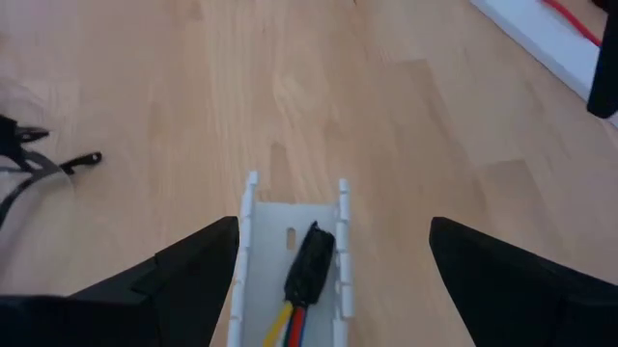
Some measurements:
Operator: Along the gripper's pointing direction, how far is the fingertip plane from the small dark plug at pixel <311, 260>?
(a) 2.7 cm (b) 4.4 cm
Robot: (b) 4.4 cm
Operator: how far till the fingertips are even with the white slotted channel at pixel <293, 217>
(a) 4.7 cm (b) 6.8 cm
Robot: (b) 6.8 cm
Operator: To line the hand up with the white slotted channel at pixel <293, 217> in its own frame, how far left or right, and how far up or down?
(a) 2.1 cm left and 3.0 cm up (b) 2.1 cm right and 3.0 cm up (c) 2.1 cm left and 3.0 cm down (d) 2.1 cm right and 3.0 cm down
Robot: (c) 2.1 cm left and 3.0 cm down
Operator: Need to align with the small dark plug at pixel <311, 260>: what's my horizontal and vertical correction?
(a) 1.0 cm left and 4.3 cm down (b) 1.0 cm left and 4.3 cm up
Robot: (a) 1.0 cm left and 4.3 cm down
